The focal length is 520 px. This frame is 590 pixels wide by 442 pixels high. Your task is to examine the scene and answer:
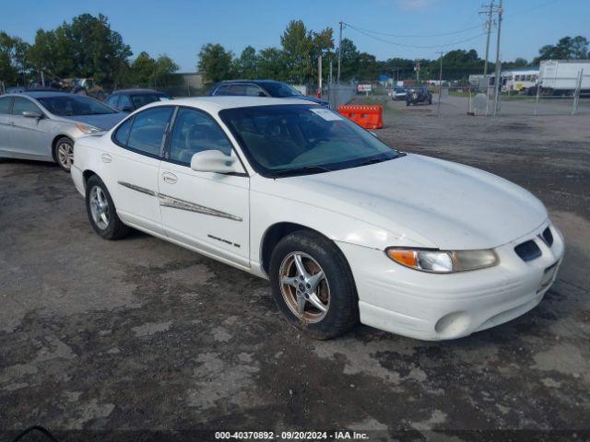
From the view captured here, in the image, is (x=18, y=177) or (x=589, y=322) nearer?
(x=589, y=322)

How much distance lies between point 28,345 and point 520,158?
31.7ft

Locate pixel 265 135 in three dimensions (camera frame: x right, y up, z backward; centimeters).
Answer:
(-22, 65, -395)

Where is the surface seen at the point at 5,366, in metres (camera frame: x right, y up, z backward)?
(-1.74, -0.87, -3.10)

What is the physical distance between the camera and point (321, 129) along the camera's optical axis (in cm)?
429

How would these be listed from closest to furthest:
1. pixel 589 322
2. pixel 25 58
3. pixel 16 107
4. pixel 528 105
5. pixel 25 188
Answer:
pixel 589 322 → pixel 25 188 → pixel 16 107 → pixel 528 105 → pixel 25 58

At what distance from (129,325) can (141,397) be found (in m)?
0.89

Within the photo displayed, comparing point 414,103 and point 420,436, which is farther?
point 414,103

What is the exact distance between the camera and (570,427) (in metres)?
2.49

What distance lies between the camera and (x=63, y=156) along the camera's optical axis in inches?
357

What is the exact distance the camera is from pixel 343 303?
304cm

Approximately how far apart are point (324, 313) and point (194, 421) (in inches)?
40.1

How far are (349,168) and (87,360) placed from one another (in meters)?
2.17

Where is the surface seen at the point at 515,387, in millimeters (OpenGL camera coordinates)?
(1208, -910, -2826)

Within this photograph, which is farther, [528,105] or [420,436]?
[528,105]

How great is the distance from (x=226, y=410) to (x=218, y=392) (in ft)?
0.54

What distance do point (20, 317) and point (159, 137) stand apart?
179 centimetres

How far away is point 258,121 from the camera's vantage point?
13.3 feet

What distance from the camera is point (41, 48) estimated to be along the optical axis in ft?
164

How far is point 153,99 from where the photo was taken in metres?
15.2

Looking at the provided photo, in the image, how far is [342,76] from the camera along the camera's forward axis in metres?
72.3

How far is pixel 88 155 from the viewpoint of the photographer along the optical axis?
17.4 ft

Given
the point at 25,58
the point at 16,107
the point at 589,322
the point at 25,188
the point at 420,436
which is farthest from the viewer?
the point at 25,58
